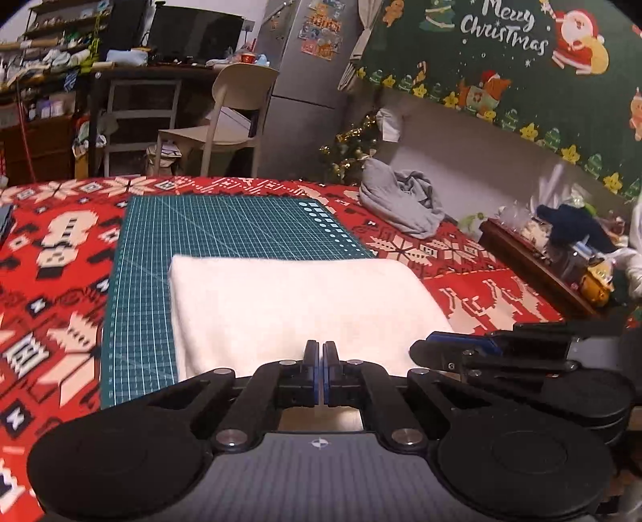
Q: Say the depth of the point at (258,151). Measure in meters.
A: 1.228 meters
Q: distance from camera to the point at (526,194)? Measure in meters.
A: 0.925 meters
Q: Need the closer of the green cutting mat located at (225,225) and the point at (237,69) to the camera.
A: The green cutting mat located at (225,225)
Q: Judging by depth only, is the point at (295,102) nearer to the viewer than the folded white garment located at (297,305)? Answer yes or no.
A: No
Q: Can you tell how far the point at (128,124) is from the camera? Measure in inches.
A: 52.6 inches
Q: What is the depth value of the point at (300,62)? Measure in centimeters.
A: 132.4 centimeters
